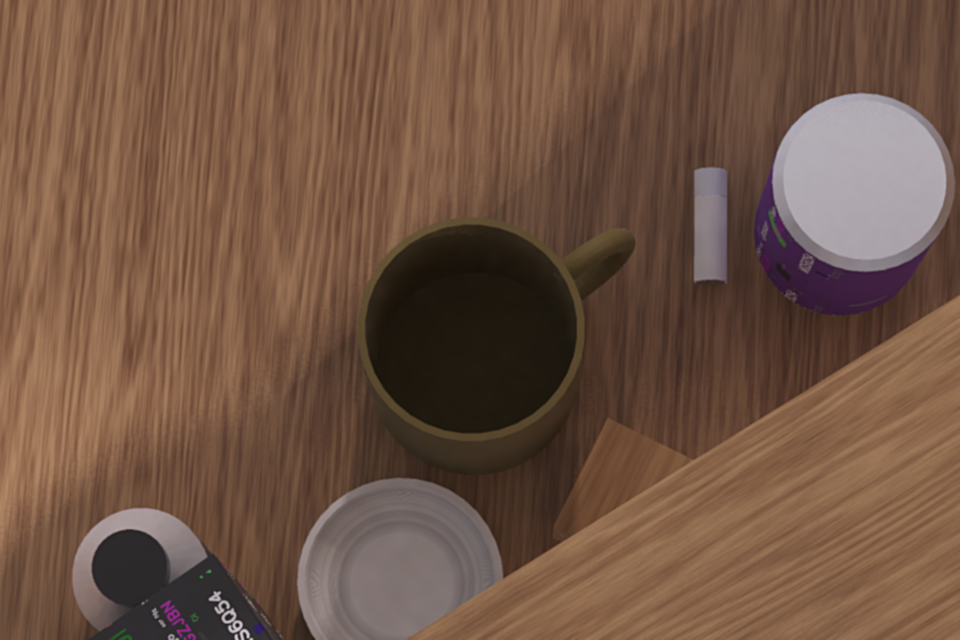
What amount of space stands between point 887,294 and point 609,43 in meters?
0.17

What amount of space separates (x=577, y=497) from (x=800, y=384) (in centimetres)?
12.1

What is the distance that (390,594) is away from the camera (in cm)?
137.1

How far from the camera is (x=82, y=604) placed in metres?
1.29

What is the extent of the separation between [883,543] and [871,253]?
437mm

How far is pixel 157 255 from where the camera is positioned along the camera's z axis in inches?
55.19

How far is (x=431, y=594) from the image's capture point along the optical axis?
1370 millimetres

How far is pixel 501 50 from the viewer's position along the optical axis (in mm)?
1417

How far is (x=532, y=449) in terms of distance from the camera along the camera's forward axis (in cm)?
135.8

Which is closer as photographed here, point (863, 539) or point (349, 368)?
point (863, 539)

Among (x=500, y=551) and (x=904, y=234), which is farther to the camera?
(x=500, y=551)

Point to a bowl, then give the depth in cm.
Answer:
(393, 561), 137.3 cm

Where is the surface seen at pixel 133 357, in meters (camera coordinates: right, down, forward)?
(-0.151, 0.016, 1.394)

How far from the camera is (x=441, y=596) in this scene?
137.0 centimetres

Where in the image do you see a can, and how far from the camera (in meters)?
(853, 203), 1.290 meters

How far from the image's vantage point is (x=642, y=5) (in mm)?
1419

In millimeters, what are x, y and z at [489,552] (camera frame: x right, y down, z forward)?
(4, 99, 1357)

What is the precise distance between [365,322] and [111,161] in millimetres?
182

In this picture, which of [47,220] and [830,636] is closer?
[830,636]
